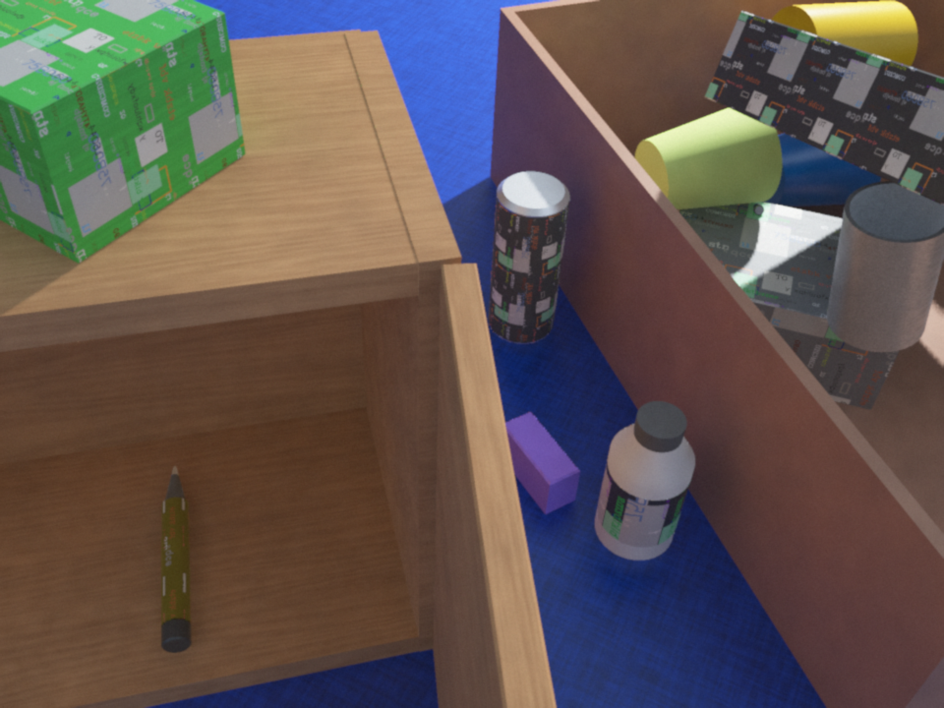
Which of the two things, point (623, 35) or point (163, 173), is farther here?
point (623, 35)

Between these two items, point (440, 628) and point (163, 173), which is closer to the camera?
point (163, 173)

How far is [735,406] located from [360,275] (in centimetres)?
31.3

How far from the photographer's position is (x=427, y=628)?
58.6 cm

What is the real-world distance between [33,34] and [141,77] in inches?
1.73

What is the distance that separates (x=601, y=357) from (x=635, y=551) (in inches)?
7.41

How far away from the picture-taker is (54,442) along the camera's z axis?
0.67 meters

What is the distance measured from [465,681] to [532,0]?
1.02 metres

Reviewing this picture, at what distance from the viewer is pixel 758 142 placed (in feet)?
2.46

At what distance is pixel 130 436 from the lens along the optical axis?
0.68 meters

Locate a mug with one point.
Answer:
(886, 269)

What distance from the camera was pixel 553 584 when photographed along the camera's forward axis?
0.64m

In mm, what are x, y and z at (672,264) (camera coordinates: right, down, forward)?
(131, -59, 649)

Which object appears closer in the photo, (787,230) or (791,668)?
(791,668)

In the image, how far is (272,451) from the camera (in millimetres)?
686

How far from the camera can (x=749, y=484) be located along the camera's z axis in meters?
0.62

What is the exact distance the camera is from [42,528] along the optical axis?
0.64m

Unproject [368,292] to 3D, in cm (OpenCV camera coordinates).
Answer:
(-4.1, -2.4, 39.2)

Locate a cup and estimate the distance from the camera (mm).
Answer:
[714, 161], 748 mm
